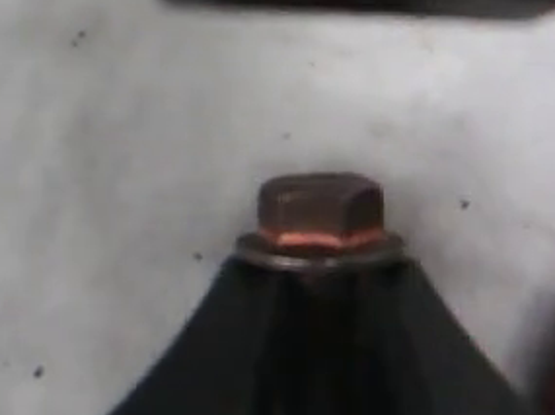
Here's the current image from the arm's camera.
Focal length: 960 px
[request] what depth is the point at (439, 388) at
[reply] 0.088 m.
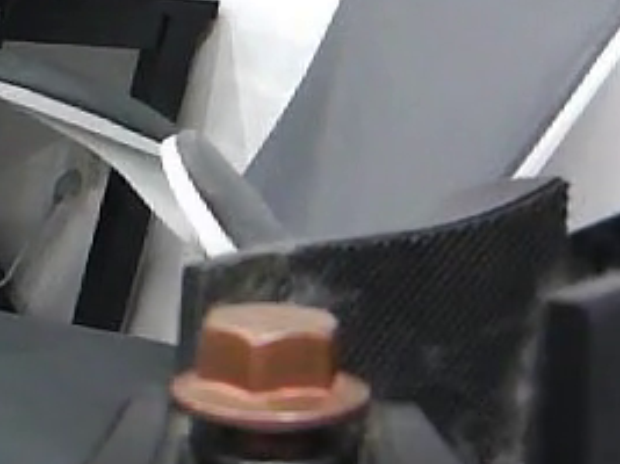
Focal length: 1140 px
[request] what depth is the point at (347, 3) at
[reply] 1.027 m.
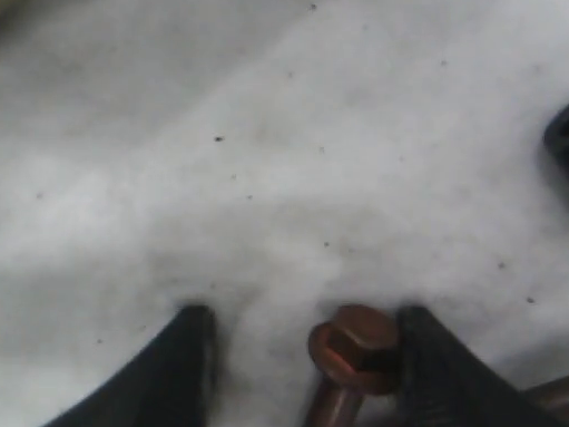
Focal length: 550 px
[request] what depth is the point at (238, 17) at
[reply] 0.095 m.
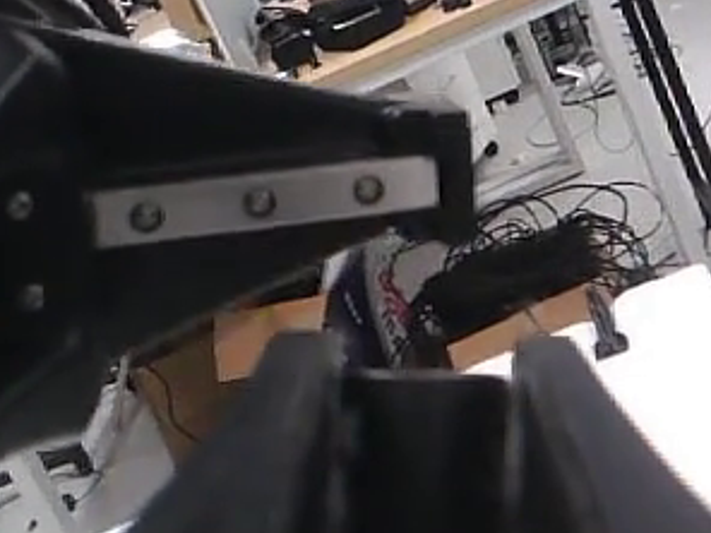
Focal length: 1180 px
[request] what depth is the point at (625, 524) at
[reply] 0.084 m.
